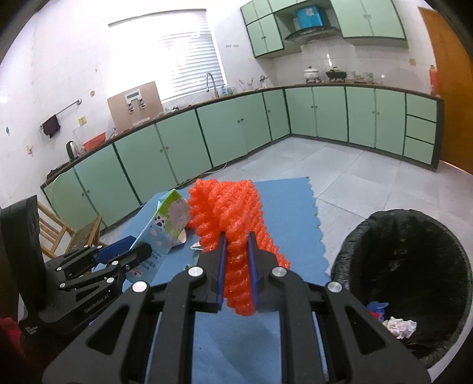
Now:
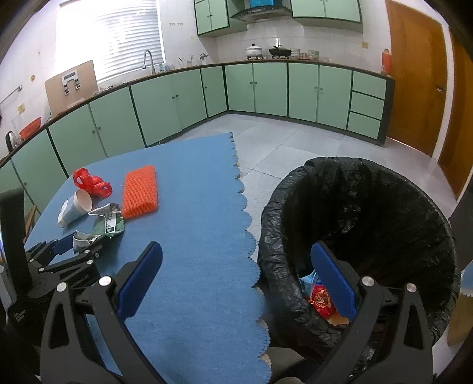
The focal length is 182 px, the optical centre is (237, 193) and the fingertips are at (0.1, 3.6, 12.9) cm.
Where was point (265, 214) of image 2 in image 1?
[338, 262]
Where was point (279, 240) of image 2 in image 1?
[347, 282]
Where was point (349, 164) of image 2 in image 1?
[402, 216]
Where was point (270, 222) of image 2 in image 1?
[342, 268]
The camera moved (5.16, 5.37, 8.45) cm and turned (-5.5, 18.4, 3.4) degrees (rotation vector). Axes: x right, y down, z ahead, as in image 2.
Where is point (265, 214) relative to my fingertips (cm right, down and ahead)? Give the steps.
Match in image 1: (338, 262)
Lens distortion: too large to triangulate
Depth ≈ 21.3 cm
Right of the camera = (x - centre x) · depth / focal length = (265 - 237) · 21.3 / 182 = 3.3 cm
Down from the camera = (y - centre y) · depth / focal length = (214 - 193) · 21.3 / 182 = 2.5 cm
Offset = (right, down, depth) - fingertips = (3.3, 2.5, 21.3) - (0.1, 3.6, 12.9) = (3.2, -1.1, 8.4) cm
Would closing now pinch that exact spot? no
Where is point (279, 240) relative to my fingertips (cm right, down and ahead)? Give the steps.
Match in image 1: (347, 282)
Lens distortion: too large to triangulate
Depth ≈ 17.6 cm
Right of the camera ≈ 4.2 cm
Down from the camera ≈ 4.8 cm
Offset = (right, down, depth) - fingertips = (4.2, 4.8, 17.6) - (0.1, 3.6, 12.9) = (4.1, 1.2, 4.7) cm
Would closing now pinch that exact spot? no
